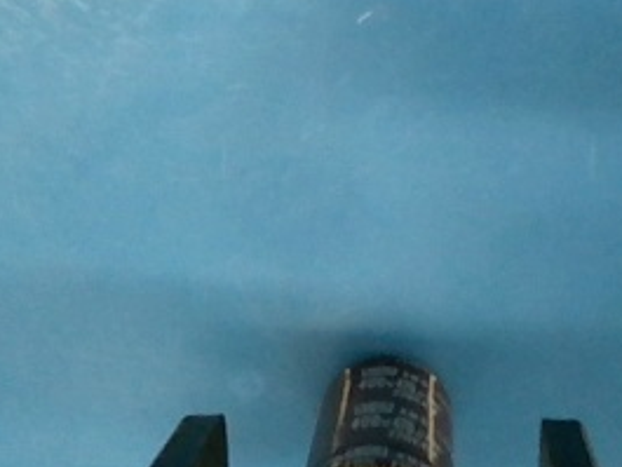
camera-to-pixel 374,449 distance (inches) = 6.5
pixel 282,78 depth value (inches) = 7.6
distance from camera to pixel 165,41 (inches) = 7.6
